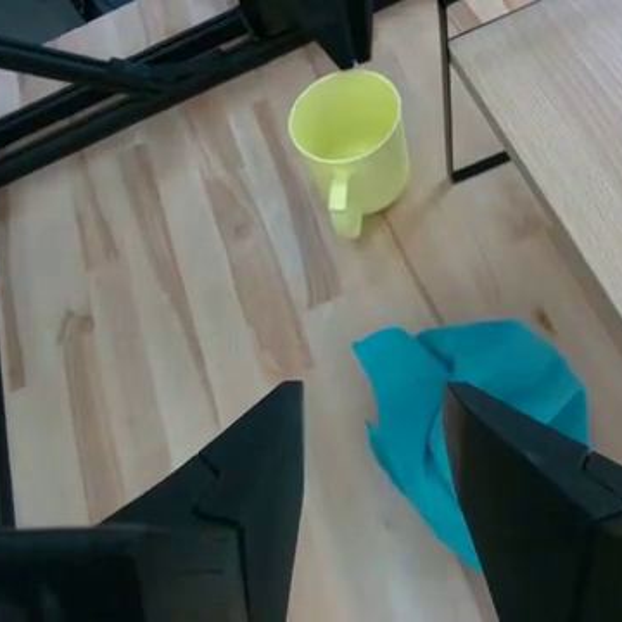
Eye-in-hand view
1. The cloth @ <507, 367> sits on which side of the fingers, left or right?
right
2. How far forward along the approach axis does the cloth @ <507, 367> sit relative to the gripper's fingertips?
roughly 8.9 in
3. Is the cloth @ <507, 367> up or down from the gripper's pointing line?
down
